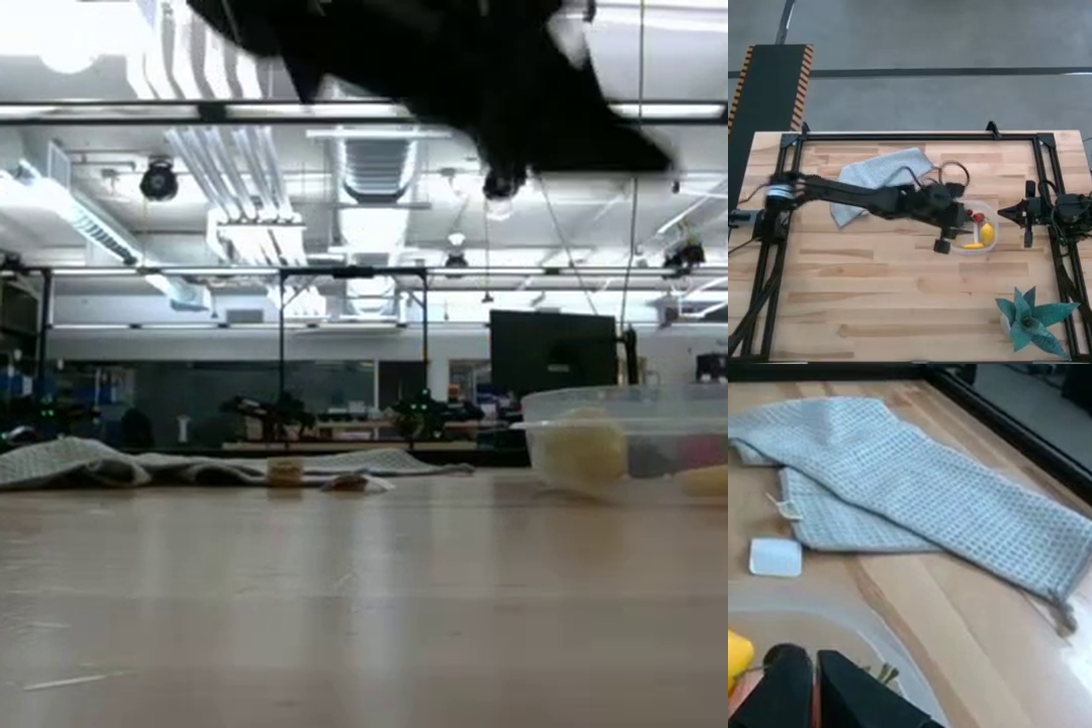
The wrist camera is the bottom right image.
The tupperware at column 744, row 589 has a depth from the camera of 14 inches.
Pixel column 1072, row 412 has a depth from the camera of 147 inches.
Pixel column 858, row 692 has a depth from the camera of 3 inches.
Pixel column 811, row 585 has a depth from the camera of 14 inches.
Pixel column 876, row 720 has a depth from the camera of 3 inches.
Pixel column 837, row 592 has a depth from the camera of 14 inches.
